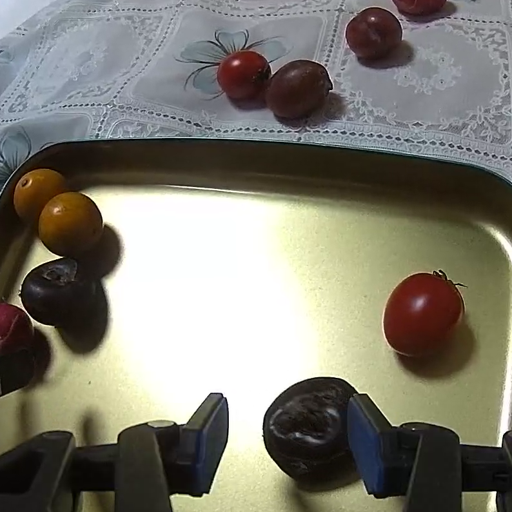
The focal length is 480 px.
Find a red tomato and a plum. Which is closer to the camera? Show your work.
Red tomato: at (420, 311), depth ≈ 19.9 cm
Plum: at (373, 32), depth ≈ 27.5 cm
Comparison: 19.9 < 27.5
Closer: red tomato
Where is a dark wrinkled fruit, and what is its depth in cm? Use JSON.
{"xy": [308, 425], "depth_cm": 16.4}
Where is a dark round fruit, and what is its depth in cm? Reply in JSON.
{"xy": [60, 292], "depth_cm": 23.6}
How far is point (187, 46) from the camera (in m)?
0.321
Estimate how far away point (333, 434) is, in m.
0.161
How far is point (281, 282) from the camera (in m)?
0.246
